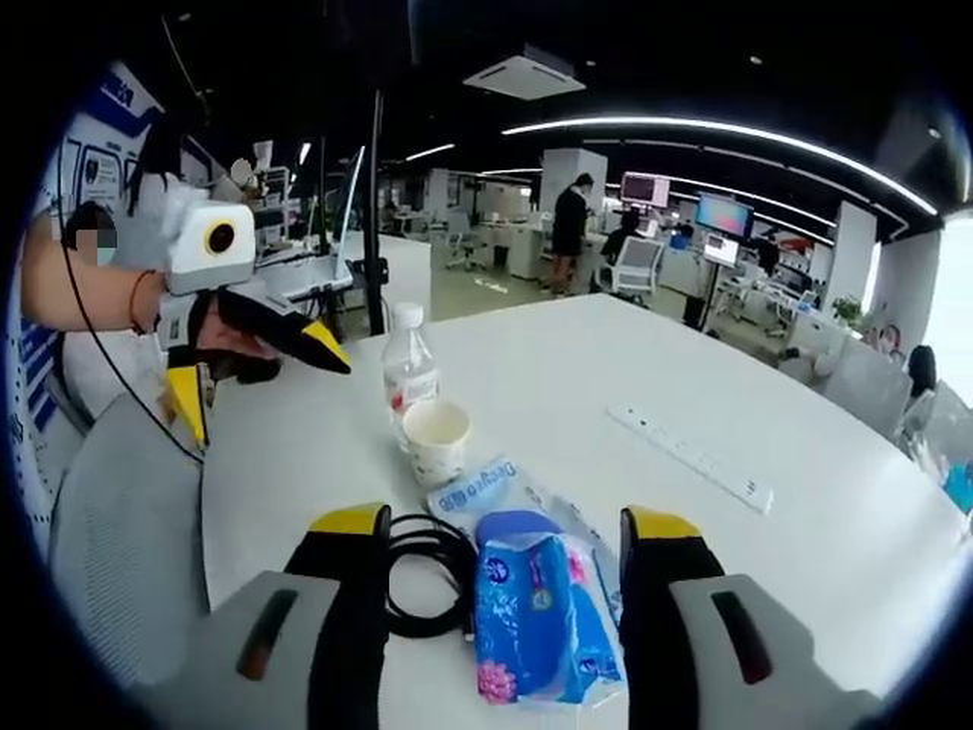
- What length does the paper cup have, in centimetres? Reply in plain English.
- Roughly 8.5 cm at its longest.
- I'm trying to tell which is farther from the camera, the blue tissue pack located at [545, 627] or the white power strip. Reply in plain English.
- Farther: the white power strip
- How wide is the paper cup, for grasping purposes, in centimetres? Reply in plain English.
- The paper cup: about 5.8 cm.
